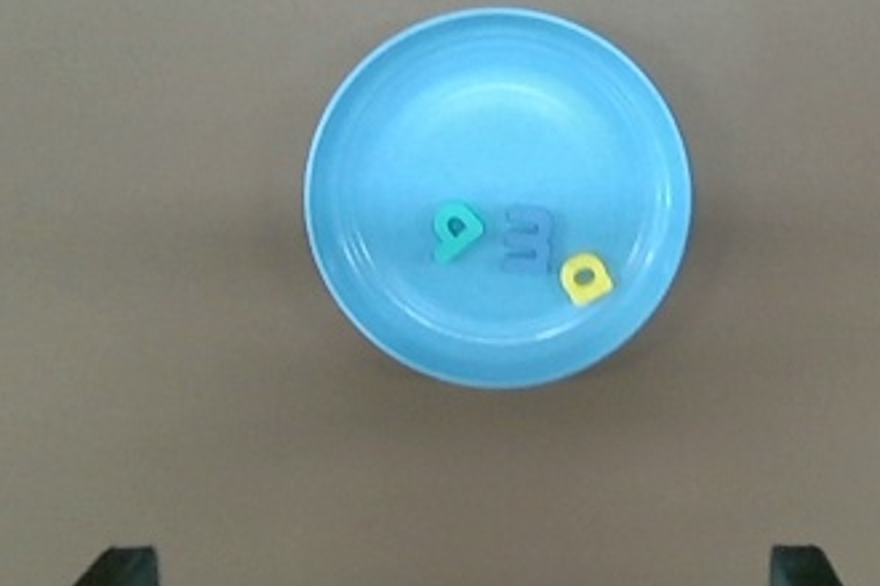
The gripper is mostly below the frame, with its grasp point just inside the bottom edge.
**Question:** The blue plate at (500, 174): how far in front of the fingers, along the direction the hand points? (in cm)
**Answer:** 38.6 cm

